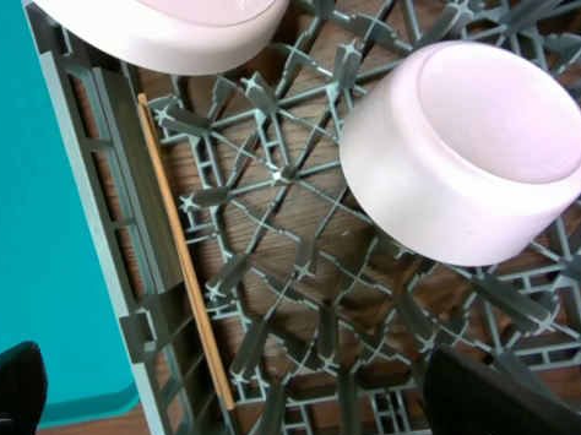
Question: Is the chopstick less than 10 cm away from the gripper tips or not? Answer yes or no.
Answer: No

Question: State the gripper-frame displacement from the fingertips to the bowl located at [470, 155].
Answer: Right 10.0 cm, up 2.6 cm, forward 9.2 cm

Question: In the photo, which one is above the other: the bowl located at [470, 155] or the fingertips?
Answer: The bowl located at [470, 155]

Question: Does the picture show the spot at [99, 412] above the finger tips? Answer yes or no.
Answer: No

